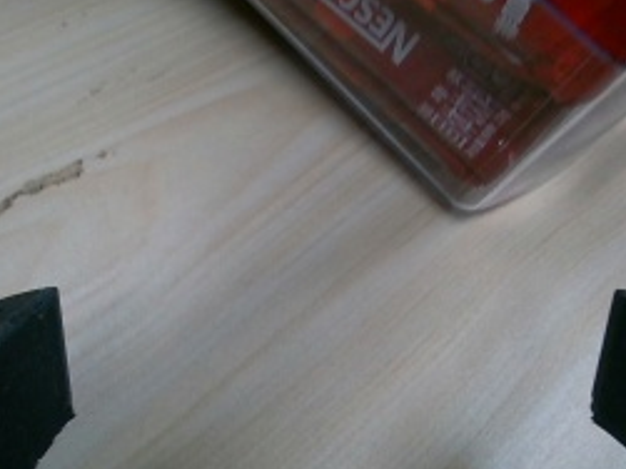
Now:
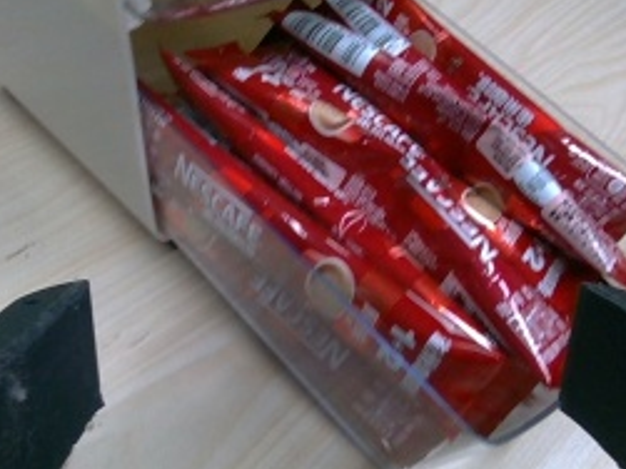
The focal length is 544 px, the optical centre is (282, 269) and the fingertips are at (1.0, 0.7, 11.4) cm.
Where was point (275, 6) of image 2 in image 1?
out of view
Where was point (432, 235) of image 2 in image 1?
out of view
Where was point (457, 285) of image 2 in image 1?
out of view
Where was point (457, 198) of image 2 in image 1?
out of view
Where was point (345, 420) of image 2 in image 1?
[409, 147]
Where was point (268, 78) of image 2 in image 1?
out of view
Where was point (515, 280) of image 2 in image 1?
out of view
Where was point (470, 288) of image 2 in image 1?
out of view
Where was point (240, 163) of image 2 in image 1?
out of view
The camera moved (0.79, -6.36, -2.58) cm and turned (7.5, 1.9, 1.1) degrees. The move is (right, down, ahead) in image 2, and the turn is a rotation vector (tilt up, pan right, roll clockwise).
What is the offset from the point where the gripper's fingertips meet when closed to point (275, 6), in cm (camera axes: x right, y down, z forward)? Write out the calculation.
Same point in image 1: out of view, so can't triangulate
Estimated depth ~ 18.3 cm
Right of the camera = (x - centre x) * depth / focal length = (275 - 282) * 18.3 / 544 = -0.2 cm
Down from the camera = (y - centre y) * depth / focal length = (6 - 269) * 18.3 / 544 = -8.8 cm
From the fingertips = (right, down, depth) - fingertips = (-0.2, -8.8, 18.3) - (1.0, 0.7, 11.4) = (-1.2, -9.5, 6.9) cm
Between the fingers? no
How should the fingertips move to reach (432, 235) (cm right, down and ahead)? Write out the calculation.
Same point in image 1: out of view, so can't triangulate
Estimated depth ~ 15.0 cm
Right of the camera = (x - centre x) * depth / focal length = (432 - 282) * 15.0 / 544 = 4.1 cm
Down from the camera = (y - centre y) * depth / focal length = (235 - 269) * 15.0 / 544 = -0.9 cm
From the fingertips = (right, down, depth) - fingertips = (4.1, -0.9, 15.0) - (1.0, 0.7, 11.4) = (3.1, -1.6, 3.6) cm
Between the fingers? no
